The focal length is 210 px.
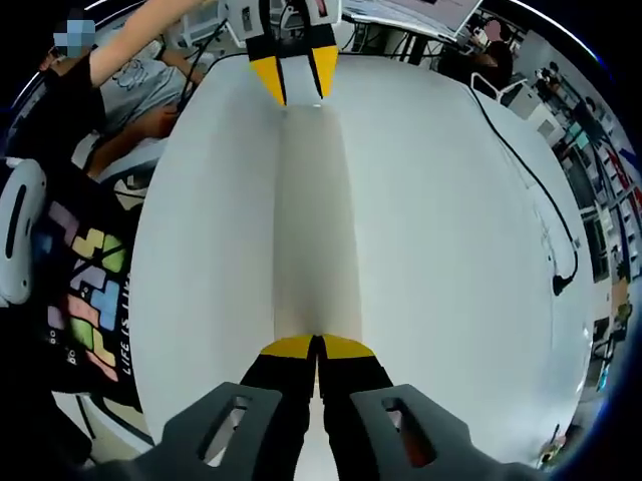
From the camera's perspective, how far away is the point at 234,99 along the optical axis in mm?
232

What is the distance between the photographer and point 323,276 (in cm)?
15.2

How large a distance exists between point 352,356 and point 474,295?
168 millimetres

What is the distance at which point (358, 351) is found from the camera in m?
0.086

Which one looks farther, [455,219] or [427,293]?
[455,219]

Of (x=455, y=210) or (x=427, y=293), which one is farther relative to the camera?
(x=455, y=210)

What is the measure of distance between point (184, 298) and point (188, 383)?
0.077 metres

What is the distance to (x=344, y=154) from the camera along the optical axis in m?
0.205

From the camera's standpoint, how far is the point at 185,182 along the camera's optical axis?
0.598 feet

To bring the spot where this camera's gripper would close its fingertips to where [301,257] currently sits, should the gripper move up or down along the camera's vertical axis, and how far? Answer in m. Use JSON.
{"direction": "up", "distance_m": 0.042}

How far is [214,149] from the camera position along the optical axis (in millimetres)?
198

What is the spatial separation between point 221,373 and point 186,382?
0.128 ft

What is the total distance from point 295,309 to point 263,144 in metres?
0.168

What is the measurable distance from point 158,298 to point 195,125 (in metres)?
0.213

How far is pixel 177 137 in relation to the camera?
8.04 inches

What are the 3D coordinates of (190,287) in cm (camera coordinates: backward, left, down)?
(-15.1, 10.8, 3.9)

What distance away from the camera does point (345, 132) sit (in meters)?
0.218

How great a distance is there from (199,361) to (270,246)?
117mm

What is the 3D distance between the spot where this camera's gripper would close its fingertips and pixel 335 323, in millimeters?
5

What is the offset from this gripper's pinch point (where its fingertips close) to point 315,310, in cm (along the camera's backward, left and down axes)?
(-0.7, 1.3, -0.9)

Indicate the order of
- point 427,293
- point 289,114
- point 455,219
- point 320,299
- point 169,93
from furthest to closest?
point 169,93 > point 289,114 > point 455,219 > point 427,293 > point 320,299

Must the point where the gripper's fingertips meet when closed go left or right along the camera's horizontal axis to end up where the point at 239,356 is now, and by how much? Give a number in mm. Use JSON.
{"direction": "left", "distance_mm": 73}

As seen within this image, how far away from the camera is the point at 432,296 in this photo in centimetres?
16.5

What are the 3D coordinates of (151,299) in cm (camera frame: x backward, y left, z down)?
(-14.2, 15.1, 5.4)

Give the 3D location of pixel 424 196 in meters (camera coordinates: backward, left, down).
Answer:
(-0.198, -0.111, -0.045)

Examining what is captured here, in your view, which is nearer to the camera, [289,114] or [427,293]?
[427,293]

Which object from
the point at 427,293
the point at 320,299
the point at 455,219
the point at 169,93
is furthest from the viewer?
the point at 169,93
